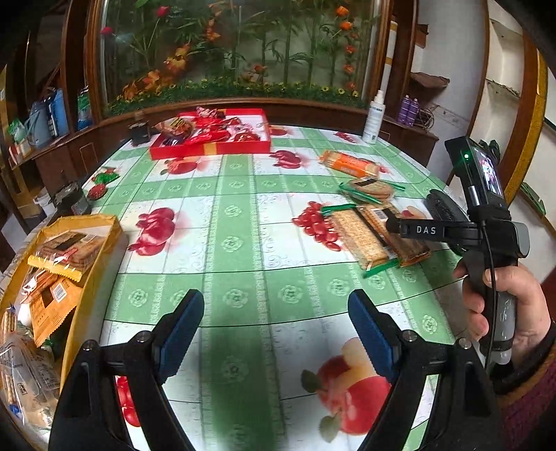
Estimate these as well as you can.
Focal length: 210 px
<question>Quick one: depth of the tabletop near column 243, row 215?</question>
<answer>around 274 millimetres</answer>
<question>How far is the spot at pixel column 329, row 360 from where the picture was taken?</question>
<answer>around 152 millimetres</answer>
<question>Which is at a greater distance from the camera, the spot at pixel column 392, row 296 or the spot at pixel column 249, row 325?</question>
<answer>the spot at pixel column 392, row 296</answer>
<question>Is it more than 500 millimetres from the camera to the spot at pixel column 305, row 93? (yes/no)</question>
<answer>yes</answer>
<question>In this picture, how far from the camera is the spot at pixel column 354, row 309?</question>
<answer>around 104 millimetres</answer>
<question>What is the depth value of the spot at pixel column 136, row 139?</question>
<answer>around 452 millimetres</answer>
